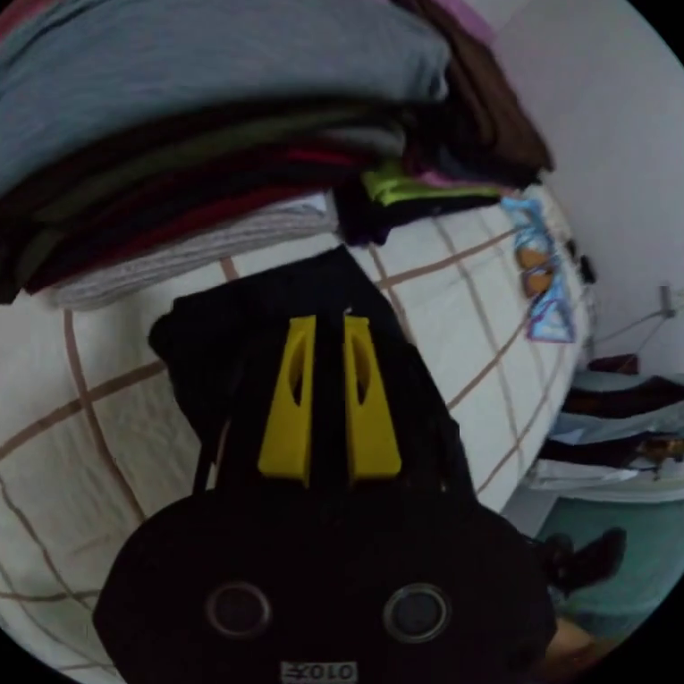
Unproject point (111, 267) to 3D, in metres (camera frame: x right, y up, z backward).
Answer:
(-0.219, 0.067, -0.168)

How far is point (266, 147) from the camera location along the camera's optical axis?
0.139 meters

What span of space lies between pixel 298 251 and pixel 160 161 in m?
0.239

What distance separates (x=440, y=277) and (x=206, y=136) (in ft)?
1.405

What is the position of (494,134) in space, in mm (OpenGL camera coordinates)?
(180, 228, -194)

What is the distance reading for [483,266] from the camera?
1.669 ft

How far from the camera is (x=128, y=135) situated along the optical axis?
57 mm

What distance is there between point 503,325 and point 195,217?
0.601 meters

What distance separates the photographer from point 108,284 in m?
0.179

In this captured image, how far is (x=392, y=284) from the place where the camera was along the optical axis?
381 mm

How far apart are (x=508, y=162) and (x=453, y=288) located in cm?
24.5

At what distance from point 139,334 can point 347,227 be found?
0.307 m

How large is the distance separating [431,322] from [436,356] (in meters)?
0.057

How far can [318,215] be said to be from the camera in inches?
11.51

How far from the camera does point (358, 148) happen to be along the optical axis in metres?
0.181

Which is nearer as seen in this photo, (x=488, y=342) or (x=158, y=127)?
(x=158, y=127)

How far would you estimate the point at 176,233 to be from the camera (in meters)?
0.179

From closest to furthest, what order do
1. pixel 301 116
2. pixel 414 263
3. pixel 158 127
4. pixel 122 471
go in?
pixel 158 127
pixel 301 116
pixel 122 471
pixel 414 263

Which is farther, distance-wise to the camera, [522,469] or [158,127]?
[522,469]

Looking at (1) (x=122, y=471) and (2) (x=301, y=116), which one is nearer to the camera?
(2) (x=301, y=116)

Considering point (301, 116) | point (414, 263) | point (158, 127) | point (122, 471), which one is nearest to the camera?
point (158, 127)

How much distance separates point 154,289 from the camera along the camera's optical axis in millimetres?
238

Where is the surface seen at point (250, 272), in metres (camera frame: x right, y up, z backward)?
(-0.112, 0.085, -0.289)
